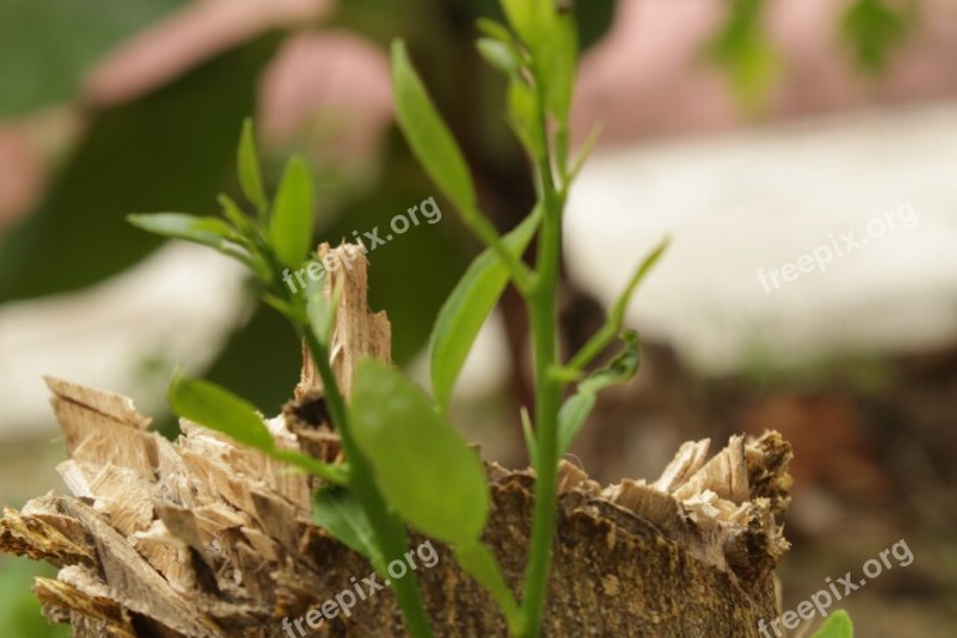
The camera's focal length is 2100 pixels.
Input: Please compare the green plant stem at (375, 508) and the green leaf at (124, 183) and say which is nearer to the camera. Reply in plain English.
Output: Pretty sure it's the green plant stem.
Input: Longest visible extent of the pointed leaf at (471, 309)? (in inches) Reply in plain English.
Output: Probably 1.0 inches.
